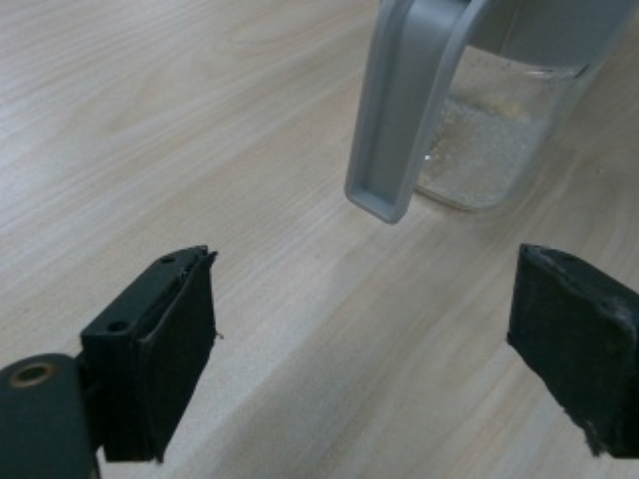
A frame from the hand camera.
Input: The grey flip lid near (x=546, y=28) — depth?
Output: Maybe 111 mm.
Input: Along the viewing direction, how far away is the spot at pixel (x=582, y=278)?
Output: Looks like 79 mm.
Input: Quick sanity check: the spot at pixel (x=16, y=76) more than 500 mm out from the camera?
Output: no
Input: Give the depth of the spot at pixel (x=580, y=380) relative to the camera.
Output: It's roughly 75 mm from the lens.
